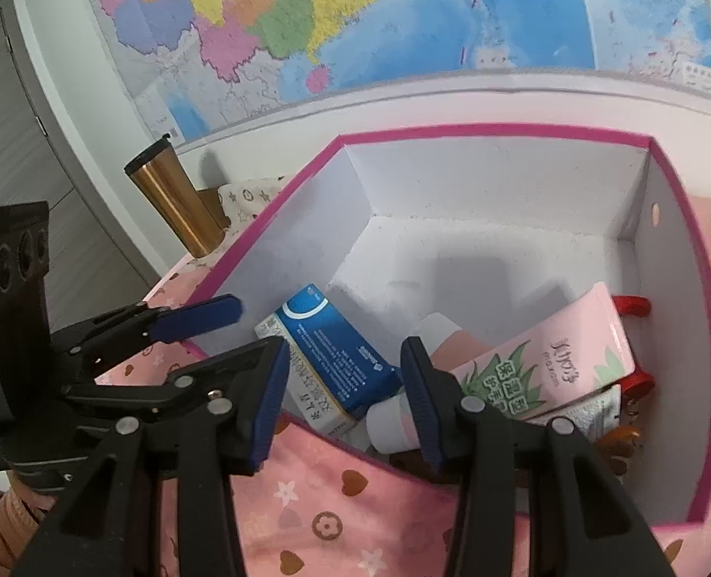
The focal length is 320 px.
- From the camera's viewpoint, is the spot at pixel 157,146 closer in than the spot at pixel 591,244? Return JSON.
- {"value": false}
- How far away from the viewer does the spot at pixel 319,306 sit, in cm? Return JSON.
- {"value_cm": 23.0}
- If you stretched a string from the spot at pixel 325,511 straight to the spot at pixel 545,273, how long would it be, in cm? Return JSON.
- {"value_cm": 24.1}
- Give me the range from the camera to the spot at pixel 490,137. Use cm. Return JSON.
- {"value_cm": 21.4}
- closer to camera: the spot at pixel 545,273 or the spot at pixel 323,225? Return JSON.
- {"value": "spot at pixel 545,273"}
- So how far away from us is the spot at pixel 325,511 in this picture, in cm? Return JSON.
- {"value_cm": 17.1}
- Please determine how far apart the spot at pixel 157,146 and the spot at pixel 591,244 are. Use cm. Return JSON.
- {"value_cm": 53.1}
